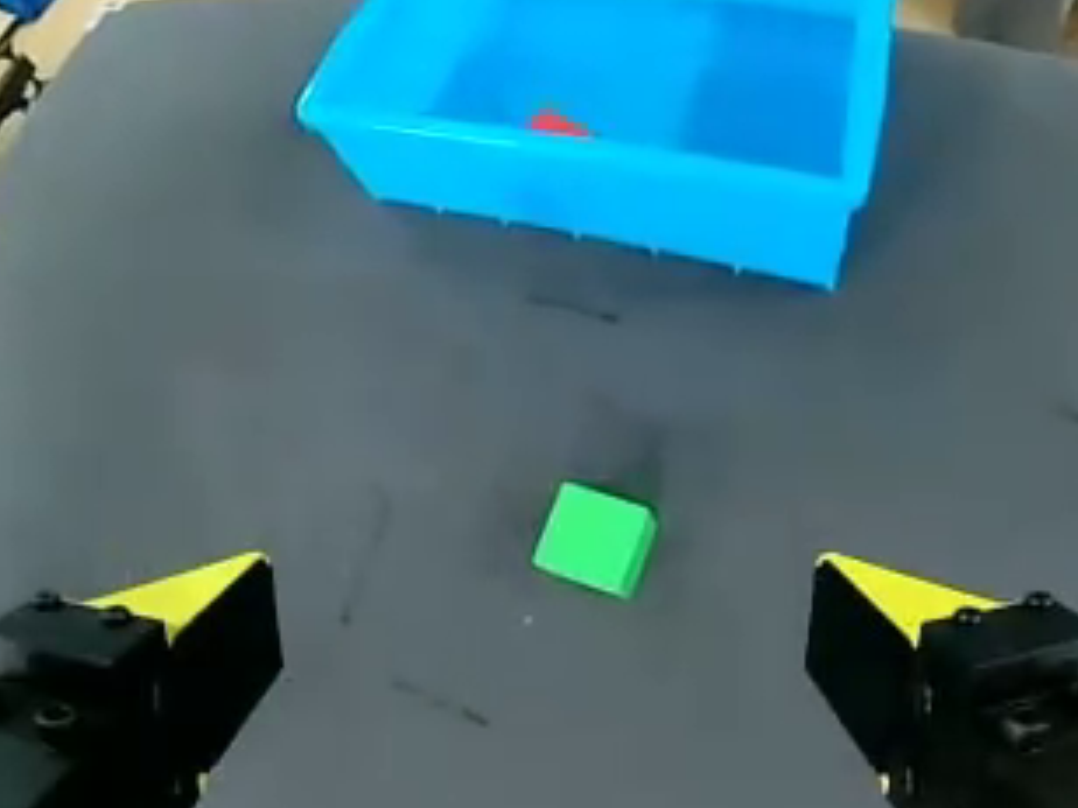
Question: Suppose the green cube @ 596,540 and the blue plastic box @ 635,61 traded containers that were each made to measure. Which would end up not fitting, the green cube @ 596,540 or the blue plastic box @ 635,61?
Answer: The blue plastic box

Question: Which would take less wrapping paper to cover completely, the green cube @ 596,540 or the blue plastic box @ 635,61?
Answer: The green cube

